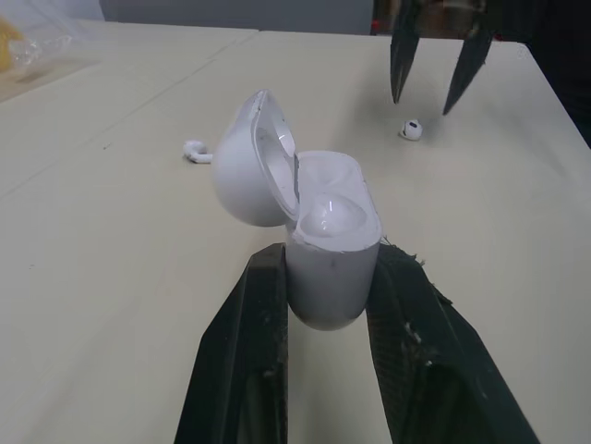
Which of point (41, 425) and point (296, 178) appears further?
point (41, 425)

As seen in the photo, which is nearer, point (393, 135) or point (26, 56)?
point (393, 135)

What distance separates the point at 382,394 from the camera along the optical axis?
0.248 feet

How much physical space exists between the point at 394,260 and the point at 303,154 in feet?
0.126

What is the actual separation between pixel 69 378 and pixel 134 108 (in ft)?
0.885

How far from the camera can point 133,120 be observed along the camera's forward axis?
322mm

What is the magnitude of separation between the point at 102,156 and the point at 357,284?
10.29 inches

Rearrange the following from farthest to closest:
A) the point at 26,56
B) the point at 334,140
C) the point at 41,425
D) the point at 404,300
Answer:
1. the point at 26,56
2. the point at 334,140
3. the point at 41,425
4. the point at 404,300

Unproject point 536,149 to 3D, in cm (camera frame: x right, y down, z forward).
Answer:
(19.4, -5.9, 28.6)

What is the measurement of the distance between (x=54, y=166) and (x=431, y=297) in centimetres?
28.7

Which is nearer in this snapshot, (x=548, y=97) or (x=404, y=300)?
(x=404, y=300)

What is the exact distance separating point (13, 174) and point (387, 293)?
0.291 meters

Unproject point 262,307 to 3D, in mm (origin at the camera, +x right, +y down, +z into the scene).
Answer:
(-6, 16, 67)

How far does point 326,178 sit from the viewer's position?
0.088m

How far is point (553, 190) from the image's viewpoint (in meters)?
0.245

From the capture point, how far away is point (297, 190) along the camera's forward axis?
0.083 m

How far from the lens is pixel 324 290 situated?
0.254 ft

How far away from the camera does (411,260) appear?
0.255 feet

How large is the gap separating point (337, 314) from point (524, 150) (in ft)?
0.910

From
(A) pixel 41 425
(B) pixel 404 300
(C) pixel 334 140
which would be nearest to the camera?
(B) pixel 404 300

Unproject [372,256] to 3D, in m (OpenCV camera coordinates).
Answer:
(0.016, 0.007, 0.075)

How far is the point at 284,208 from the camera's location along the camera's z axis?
0.077 metres

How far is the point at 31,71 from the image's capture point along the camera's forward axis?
1.338 ft
